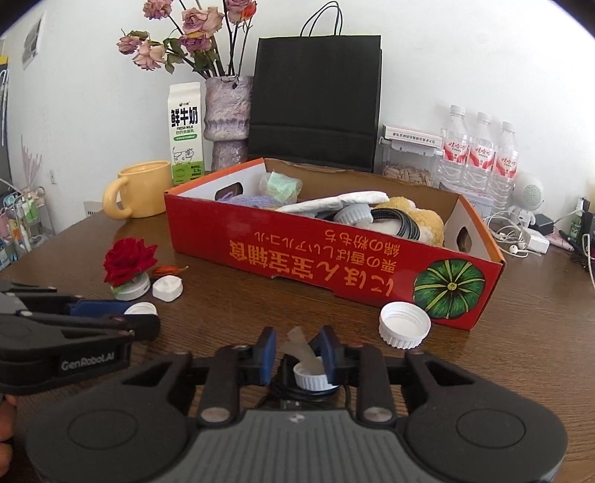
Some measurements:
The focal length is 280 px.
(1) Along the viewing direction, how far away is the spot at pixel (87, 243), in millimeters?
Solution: 316 mm
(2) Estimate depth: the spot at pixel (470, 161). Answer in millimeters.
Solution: 456 mm
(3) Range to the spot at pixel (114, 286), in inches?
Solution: 8.2 in
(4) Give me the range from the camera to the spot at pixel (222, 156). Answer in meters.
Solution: 0.568 m
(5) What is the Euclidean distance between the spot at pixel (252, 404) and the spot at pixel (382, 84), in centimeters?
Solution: 61.5 cm
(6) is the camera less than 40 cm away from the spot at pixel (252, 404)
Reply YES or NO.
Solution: YES
